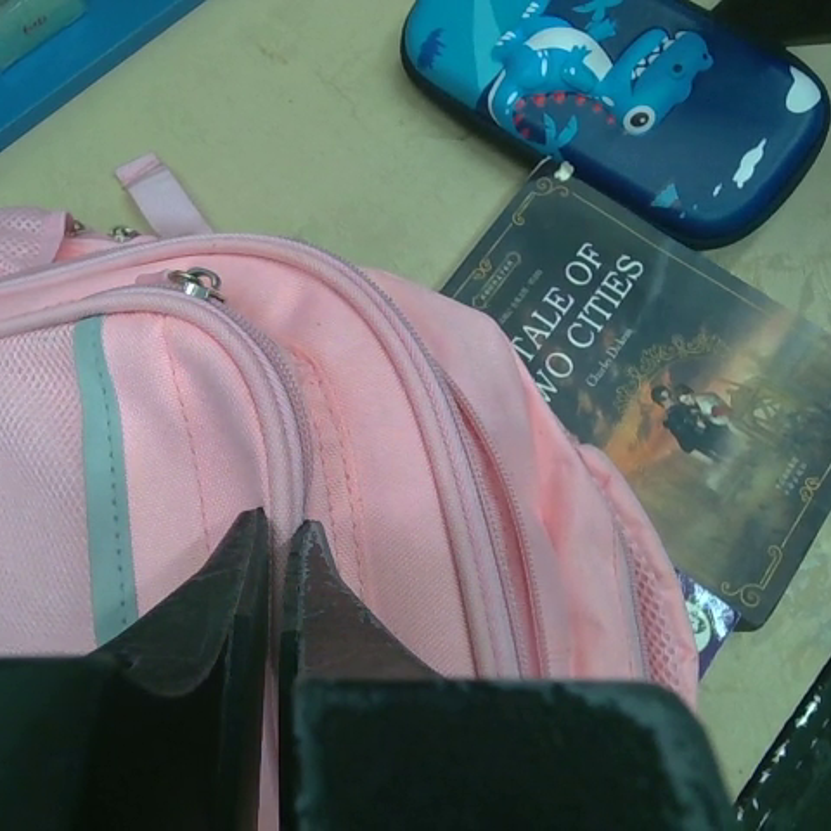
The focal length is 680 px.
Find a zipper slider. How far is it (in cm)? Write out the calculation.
Location: (198, 284)
Edge pixels: (169, 280), (221, 286)
Size in the image = sqrt((221 - 169)**2 + (286 - 280)**2) = 52 px
Physical size ~ 1.4 cm
Distance = focal length * physical size / size in the image = 680 * 1.4 / 52 = 18.3 cm
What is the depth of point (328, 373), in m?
0.169
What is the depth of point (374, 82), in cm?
40.6
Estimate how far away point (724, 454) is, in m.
0.321
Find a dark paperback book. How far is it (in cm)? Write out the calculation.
Location: (721, 399)
Edge pixels: (540, 166), (810, 544)
Size in the image = sqrt((810 - 540)**2 + (544 - 166)**2) = 465 px
Physical size ~ 22.9 cm
Distance = focal length * physical size / size in the image = 680 * 22.9 / 465 = 33.5 cm
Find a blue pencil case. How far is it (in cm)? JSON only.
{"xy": [695, 122], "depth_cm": 35.1}
